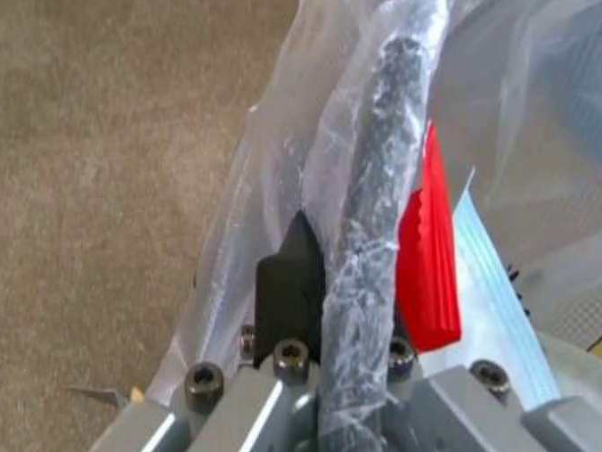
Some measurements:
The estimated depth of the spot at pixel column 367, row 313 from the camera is 99 mm.
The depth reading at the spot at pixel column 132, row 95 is 528 mm.
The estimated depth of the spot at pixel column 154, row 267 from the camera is 457 mm.
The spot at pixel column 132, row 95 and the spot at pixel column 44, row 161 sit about 123 mm from each other.
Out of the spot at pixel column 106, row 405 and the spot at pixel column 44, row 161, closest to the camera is the spot at pixel column 106, row 405.
